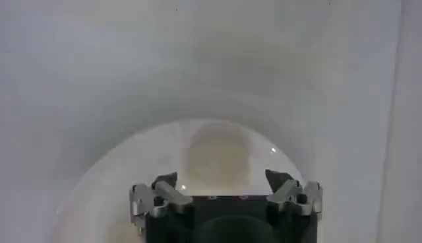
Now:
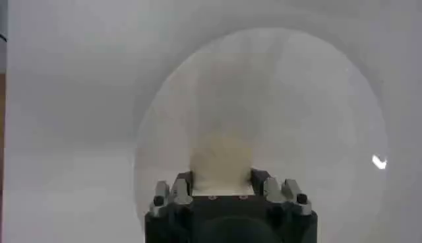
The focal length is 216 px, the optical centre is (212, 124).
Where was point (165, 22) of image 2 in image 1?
[91, 109]
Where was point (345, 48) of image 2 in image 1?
[280, 126]
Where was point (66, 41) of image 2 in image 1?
out of view
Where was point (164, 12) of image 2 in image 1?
[90, 100]
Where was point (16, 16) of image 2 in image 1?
out of view
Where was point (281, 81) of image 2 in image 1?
[213, 164]
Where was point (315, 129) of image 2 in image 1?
hidden
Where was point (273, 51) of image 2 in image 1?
[202, 138]
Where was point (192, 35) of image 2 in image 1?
[120, 121]
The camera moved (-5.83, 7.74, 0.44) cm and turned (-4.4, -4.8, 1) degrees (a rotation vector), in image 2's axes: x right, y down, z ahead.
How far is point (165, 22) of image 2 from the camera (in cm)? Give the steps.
Match in image 1: (91, 109)
Lens distortion: small
Without the rotation = (91, 109) rotated by (4.4, 4.8, -1) degrees = (113, 95)
Shift in y = 95 - 22 = 73 px
Pixels from centre = 95 - 124 = -29 px
Depth = (focal length * move down - pixels from centre * move ahead) / shift = (216 * 7.74 - (-29) * 0.44) / 73 = (1671.84 - (-12.76)) / 73 = 1684.6 / 73 = 23.1 cm
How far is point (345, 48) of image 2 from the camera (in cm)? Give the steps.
Match in image 1: (280, 126)
Lens distortion: small
Without the rotation = (280, 126) rotated by (4.4, 4.8, -1) degrees = (301, 108)
Shift in y = 108 - 48 = 60 px
Pixels from centre = 108 - 124 = -16 px
Depth = (focal length * move down - pixels from centre * move ahead) / shift = (216 * 7.74 - (-16) * 0.44) / 60 = (1671.84 - (-7.04)) / 60 = 1678.88 / 60 = 28.0 cm
